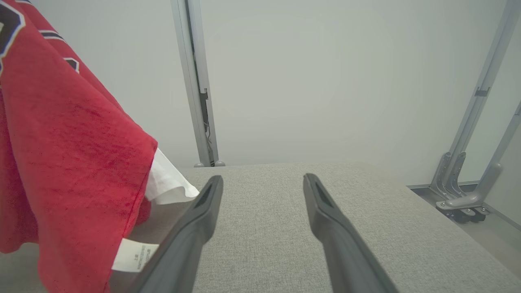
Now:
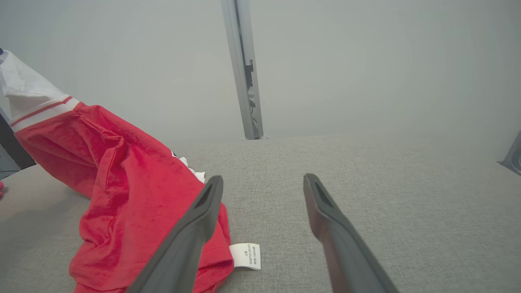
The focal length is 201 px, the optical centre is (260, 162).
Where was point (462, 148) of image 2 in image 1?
[381, 180]
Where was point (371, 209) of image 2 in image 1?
[297, 241]
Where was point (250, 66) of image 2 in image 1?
[204, 94]
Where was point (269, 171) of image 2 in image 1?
hidden
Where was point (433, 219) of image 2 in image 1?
hidden
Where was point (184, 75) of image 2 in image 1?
[136, 97]
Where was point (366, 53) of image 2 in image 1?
[310, 90]
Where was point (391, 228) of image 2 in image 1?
[310, 260]
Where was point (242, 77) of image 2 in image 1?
[197, 104]
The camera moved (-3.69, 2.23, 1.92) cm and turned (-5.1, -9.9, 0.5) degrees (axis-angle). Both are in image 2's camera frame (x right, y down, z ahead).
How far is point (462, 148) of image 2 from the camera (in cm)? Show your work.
In image 1: (381, 180)
Lens distortion: too large to triangulate
Depth by eye: about 31.5 cm
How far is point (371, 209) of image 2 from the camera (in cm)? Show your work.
In image 1: (297, 241)
Lens distortion: small
With the camera's turn undone = (297, 241) rotated by (5.1, 9.9, -0.5) degrees = (333, 224)
Shift in x = 333 - 371 = -38 px
Pixels from centre = 333 - 260 = 73 px
Depth = (focal length * move right - pixels from centre * move ahead) / shift = (201 * (-3.69) - 73 * 1.92) / (-38) = (-741.69 - 140.16) / (-38) = -881.85 / (-38) = 23.2 cm
